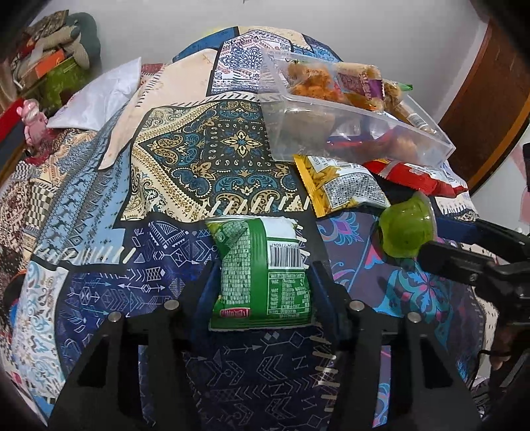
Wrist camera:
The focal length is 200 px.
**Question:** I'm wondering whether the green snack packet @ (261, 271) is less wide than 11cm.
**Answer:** Yes

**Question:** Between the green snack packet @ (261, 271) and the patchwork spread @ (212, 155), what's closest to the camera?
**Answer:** green snack packet

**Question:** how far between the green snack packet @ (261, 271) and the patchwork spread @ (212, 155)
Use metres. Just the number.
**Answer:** 0.123

